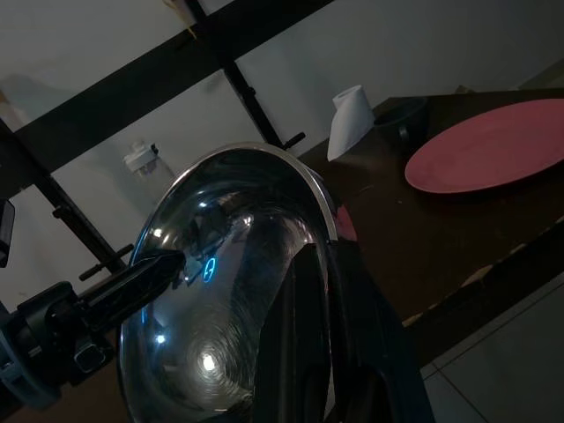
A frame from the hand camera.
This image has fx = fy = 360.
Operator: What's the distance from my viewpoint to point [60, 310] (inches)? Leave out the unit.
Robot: 7.9
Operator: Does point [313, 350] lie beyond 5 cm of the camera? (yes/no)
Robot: yes
